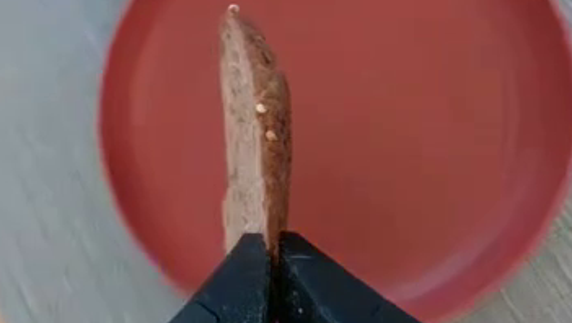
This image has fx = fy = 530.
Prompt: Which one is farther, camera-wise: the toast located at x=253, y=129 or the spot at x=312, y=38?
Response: spot at x=312, y=38

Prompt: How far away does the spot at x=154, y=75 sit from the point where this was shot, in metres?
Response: 0.242

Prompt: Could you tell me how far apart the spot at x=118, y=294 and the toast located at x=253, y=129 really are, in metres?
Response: 0.173

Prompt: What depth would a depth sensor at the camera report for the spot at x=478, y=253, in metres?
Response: 0.221

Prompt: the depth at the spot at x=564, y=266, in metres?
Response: 0.240

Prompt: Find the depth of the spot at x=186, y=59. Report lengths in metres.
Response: 0.244

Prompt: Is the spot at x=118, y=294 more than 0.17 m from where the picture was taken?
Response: yes

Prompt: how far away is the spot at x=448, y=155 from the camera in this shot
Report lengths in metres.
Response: 0.235

